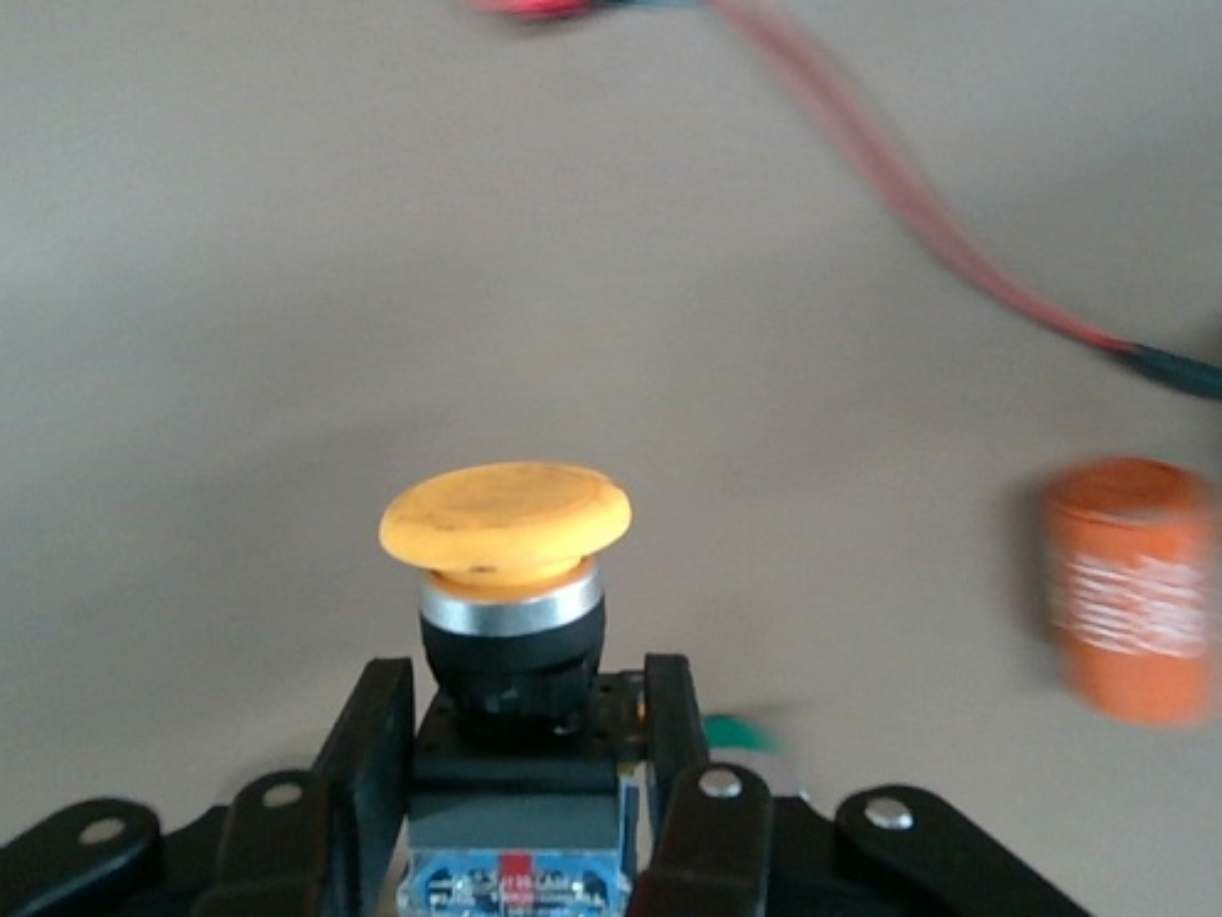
What's the minimum gripper opening that fits around the yellow-orange cap at (507, 524)?
A. 64 mm B. 109 mm C. 38 mm

C.

Which would the camera see as farther away: the orange cylinder or the yellow-orange cap at (507, 524)?
A. the orange cylinder B. the yellow-orange cap

A.

